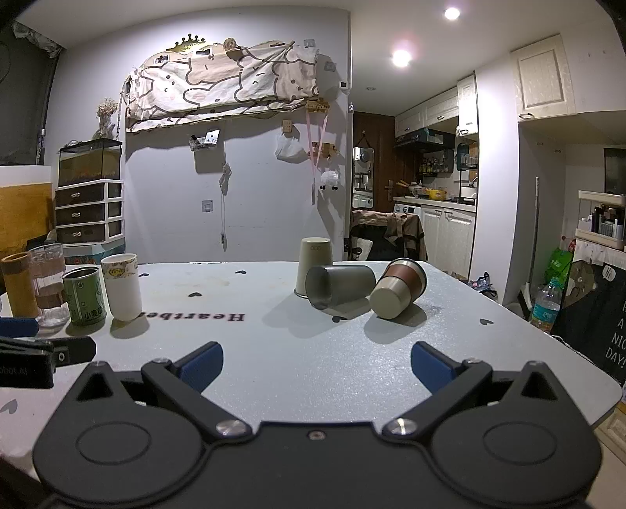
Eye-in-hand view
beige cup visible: true
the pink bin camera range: pink bin not visible
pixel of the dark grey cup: [339, 286]
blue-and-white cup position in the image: not in frame
